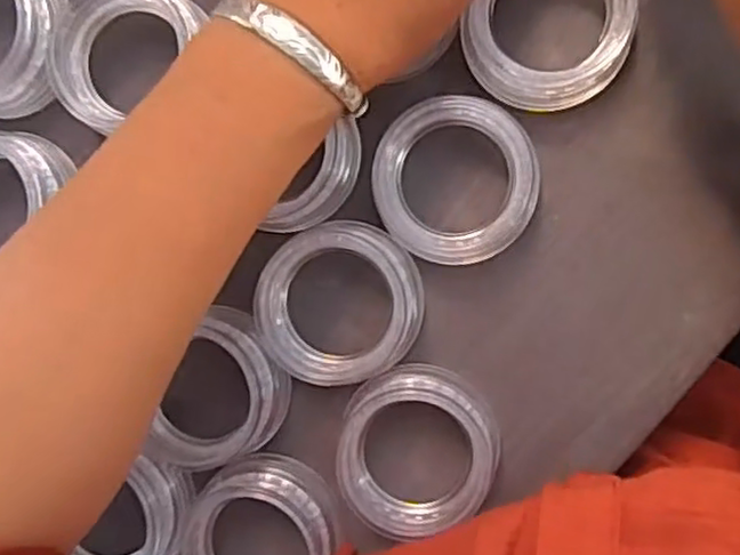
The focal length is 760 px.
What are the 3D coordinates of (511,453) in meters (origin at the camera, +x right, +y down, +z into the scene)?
(0.060, 0.075, 0.325)

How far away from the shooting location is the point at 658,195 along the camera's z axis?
30.8cm

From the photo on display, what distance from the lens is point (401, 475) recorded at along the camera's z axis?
32.5 cm

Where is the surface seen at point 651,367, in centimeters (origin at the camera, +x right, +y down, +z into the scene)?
(11.6, 3.7, 31.3)

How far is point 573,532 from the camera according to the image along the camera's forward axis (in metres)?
0.252

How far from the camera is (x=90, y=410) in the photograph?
23.9 cm

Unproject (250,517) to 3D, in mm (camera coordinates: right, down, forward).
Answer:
(-54, 109, 344)

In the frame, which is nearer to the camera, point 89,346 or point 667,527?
point 89,346

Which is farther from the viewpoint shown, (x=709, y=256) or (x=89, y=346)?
(x=709, y=256)

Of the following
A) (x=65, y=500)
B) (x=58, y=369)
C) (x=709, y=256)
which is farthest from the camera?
(x=709, y=256)

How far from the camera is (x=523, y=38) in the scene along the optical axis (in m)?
0.311

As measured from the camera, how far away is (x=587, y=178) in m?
0.312

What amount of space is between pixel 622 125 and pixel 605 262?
2.22 inches

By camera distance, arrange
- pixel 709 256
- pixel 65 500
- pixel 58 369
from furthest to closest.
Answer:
pixel 709 256 → pixel 65 500 → pixel 58 369

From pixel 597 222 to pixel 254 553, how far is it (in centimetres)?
20.8

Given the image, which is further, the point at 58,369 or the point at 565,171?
the point at 565,171

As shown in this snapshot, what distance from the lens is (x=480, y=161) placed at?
31.5 centimetres

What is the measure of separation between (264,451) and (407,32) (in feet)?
0.624

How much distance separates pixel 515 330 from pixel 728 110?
12.3 cm

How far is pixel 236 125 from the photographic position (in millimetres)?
238

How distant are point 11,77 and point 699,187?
28.6cm

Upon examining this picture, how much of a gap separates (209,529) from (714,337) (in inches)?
8.86

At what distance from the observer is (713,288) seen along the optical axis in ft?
1.013
